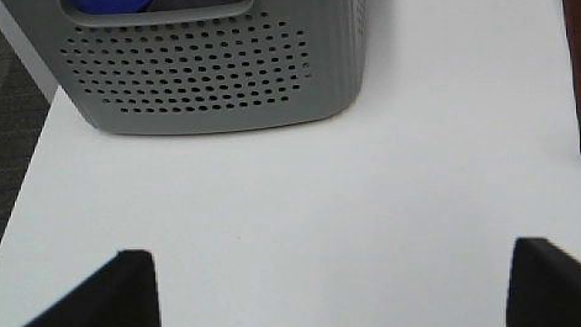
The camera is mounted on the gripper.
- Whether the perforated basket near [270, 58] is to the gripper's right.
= Nope.
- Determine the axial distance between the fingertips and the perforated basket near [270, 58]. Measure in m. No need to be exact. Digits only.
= 0.31
